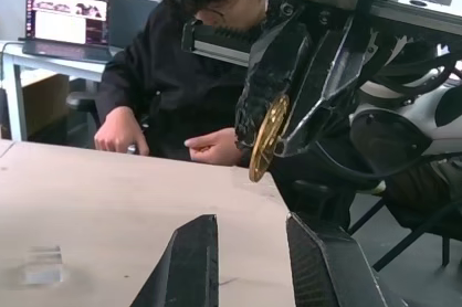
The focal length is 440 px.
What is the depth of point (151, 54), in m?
0.985
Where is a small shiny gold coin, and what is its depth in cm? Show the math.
Position in the image: (274, 125)
Edge pixels: (250, 179), (287, 96)
Size in pixels = √((287 - 250)² + (179 - 96)²) = 91 px
Real size ≈ 2.8 cm
Distance = focal length × real size / size in pixels = 440 × 2.8 / 91 = 13.5 cm
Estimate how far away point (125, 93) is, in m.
0.995
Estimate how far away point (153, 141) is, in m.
0.986
